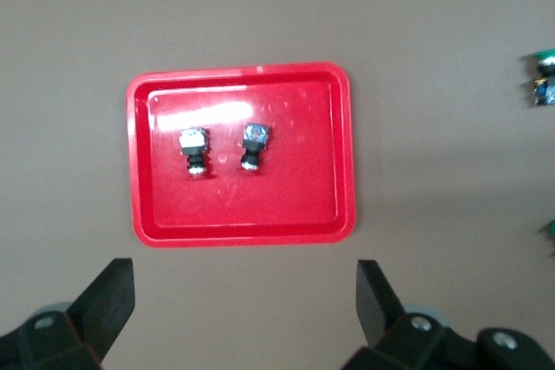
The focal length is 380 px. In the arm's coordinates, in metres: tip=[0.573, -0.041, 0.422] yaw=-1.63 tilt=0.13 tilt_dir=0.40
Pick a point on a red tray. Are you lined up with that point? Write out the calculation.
Red tray: pixel (300, 198)
Spot straight below the gripper: (280, 188)
Error right in the picture ≈ 0.030 m
Error up in the picture ≈ -0.016 m
Picture right, in the arm's axes = (cos(yaw), sin(yaw)) = (cos(-1.63), sin(-1.63)) = (-0.059, -0.998)
Picture up, in the arm's axes = (-sin(yaw), cos(yaw)) = (0.998, -0.059)
Move = error right × picture right + error up × picture up = 0.030 × (-0.059, -0.998) + (-0.016) × (0.998, -0.059) = (-0.018, -0.029) m
Target = tip + move = (0.573, -0.041) + (-0.018, -0.029) = (0.555, -0.070) m
Length of the move = √((-0.018)² + (-0.029)²) = 0.034 m
Lined up (within 0.02 m)? 0.034 ≥ 0.02, so no
